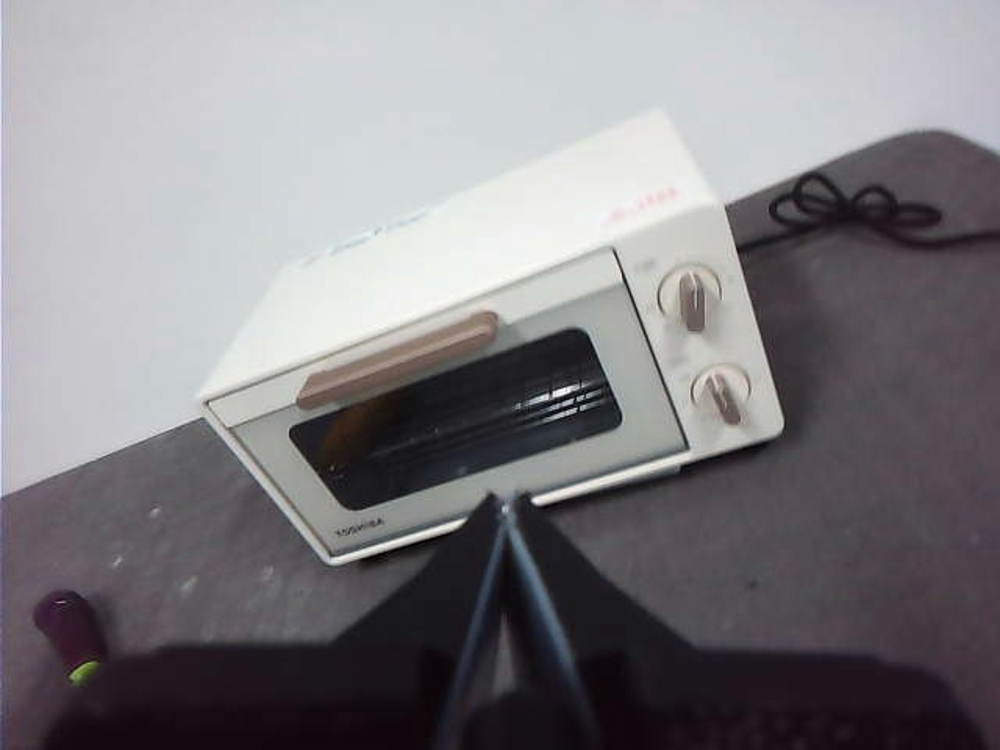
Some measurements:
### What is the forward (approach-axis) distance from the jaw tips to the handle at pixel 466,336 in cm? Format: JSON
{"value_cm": 27.6}

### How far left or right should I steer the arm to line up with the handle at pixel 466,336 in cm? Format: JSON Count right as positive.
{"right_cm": -2.6}

